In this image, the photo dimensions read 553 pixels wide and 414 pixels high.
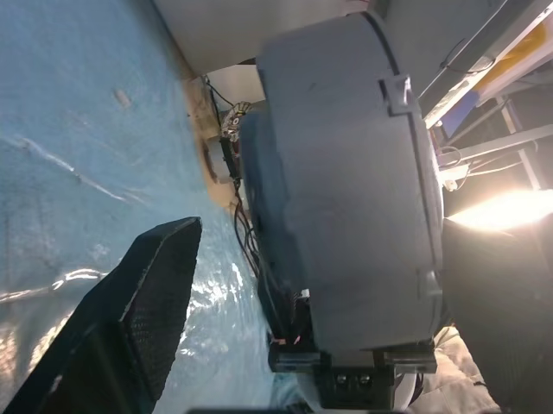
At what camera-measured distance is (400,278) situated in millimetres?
79

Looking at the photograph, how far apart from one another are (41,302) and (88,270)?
0.039 m

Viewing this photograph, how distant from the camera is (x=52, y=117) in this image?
19.3 centimetres

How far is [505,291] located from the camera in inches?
2.80

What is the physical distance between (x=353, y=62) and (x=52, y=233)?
0.522 ft

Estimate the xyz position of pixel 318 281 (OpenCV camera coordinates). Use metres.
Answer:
(0.010, 0.018, 0.081)

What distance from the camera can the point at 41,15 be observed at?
21.6 centimetres

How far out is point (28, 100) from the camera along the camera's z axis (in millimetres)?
178

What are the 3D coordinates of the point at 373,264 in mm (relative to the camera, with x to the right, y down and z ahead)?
(23, 13, 79)

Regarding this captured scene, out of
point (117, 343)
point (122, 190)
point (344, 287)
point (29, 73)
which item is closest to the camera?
point (117, 343)

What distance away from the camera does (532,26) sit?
1.368ft

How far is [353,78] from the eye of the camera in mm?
76

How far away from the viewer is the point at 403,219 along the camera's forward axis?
74mm

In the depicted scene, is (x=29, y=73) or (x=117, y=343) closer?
(x=117, y=343)

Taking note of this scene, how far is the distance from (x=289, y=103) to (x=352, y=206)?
27 mm

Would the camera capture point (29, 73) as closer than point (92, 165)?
Yes

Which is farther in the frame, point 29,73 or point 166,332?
point 29,73

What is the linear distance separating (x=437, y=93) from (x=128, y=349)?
62.8 centimetres

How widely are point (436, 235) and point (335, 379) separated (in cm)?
10.5

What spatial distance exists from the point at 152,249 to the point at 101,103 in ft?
0.787

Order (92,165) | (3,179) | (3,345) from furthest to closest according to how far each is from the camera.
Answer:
(92,165), (3,179), (3,345)

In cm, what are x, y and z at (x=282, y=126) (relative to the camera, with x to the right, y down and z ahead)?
(0.1, -1.8, 7.6)

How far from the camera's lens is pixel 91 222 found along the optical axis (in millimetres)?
199
